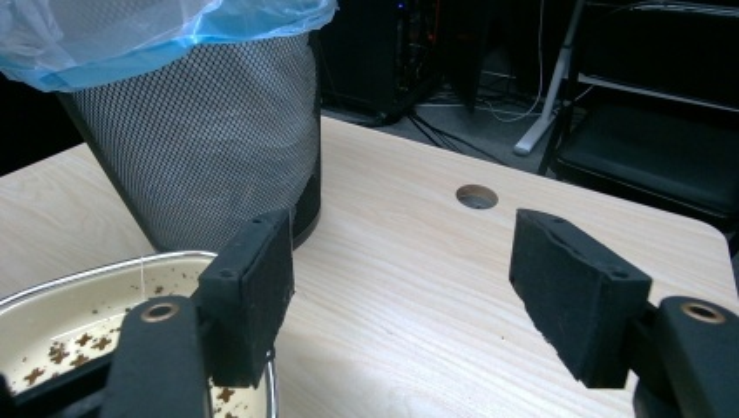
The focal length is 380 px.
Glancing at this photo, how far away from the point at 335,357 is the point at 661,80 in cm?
88.4

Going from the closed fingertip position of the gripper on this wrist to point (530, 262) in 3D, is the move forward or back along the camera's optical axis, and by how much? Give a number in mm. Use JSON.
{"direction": "back", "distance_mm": 19}

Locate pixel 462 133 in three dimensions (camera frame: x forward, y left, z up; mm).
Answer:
(1824, -452, 362)

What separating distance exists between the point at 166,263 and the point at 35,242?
0.313 m

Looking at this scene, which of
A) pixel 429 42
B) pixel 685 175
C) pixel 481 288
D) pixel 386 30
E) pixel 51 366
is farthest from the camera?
pixel 429 42

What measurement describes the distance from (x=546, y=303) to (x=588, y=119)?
1131 mm

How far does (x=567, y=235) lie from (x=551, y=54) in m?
2.049

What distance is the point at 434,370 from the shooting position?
284 millimetres

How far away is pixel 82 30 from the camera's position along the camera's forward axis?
19.7 cm

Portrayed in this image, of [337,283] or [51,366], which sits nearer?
[51,366]

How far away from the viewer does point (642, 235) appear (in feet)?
1.290

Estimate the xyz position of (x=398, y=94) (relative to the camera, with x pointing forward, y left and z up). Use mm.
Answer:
(1898, -147, 569)

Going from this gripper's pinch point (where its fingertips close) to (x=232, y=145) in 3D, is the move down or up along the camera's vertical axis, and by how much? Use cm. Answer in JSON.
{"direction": "up", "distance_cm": 5.4}

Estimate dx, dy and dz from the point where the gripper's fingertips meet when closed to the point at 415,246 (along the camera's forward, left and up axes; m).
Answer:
(0.274, -0.039, -0.032)

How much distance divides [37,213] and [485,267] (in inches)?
19.94

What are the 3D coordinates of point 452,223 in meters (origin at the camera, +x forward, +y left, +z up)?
(0.413, -0.091, -0.017)

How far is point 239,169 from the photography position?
0.300 metres

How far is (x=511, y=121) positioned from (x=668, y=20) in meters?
1.265

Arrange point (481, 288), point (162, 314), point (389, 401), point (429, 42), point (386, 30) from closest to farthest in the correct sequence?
point (162, 314) < point (389, 401) < point (481, 288) < point (386, 30) < point (429, 42)

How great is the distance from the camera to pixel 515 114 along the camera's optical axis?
1981 millimetres

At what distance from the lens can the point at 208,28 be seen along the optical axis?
195 millimetres

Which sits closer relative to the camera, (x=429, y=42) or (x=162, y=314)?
(x=162, y=314)

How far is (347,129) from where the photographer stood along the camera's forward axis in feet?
1.923

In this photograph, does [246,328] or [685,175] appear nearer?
[246,328]

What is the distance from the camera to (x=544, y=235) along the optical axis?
0.087 meters

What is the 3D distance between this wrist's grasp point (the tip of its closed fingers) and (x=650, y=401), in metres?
0.068

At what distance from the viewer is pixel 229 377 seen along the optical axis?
0.070 meters
